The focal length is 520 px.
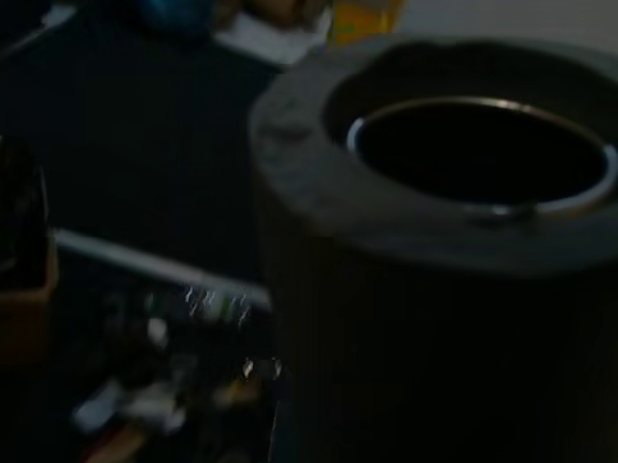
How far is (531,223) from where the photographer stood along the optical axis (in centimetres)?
6.6

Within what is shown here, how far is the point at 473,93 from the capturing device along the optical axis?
11.7 centimetres

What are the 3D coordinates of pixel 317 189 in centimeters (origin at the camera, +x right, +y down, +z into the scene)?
(0.1, -0.5, 6.1)

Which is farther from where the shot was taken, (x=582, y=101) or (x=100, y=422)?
(x=100, y=422)

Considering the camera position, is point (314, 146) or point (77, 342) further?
point (77, 342)

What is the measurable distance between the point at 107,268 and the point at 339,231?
983mm

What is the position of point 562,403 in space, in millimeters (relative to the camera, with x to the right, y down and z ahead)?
(41, 28, 83)

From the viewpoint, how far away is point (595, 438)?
0.288ft

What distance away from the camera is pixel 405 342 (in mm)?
83

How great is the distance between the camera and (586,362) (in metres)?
0.073

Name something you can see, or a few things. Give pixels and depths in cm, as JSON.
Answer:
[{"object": "black ribbed foam grip", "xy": [461, 295], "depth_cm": 6.9}]

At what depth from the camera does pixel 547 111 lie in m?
0.088

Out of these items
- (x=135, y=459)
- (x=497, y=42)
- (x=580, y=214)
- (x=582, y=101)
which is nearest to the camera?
(x=580, y=214)

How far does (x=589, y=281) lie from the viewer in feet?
0.195

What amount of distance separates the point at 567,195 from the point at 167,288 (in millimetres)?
954

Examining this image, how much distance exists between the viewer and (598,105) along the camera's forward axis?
0.256 ft

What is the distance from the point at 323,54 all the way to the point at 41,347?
0.798 metres
